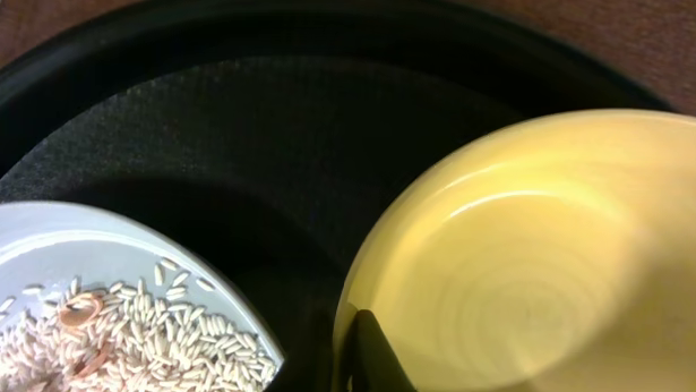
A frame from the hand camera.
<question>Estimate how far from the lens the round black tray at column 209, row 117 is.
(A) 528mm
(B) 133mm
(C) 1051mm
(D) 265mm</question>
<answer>(B)</answer>
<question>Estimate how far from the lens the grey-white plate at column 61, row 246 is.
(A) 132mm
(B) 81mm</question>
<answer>(A)</answer>
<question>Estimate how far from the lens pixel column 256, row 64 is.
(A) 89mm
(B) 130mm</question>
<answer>(B)</answer>
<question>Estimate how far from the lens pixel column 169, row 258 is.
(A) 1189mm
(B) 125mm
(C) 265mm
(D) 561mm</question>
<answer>(B)</answer>
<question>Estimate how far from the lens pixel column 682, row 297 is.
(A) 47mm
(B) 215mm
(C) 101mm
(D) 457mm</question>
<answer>(C)</answer>
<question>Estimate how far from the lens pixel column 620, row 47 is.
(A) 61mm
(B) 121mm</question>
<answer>(B)</answer>
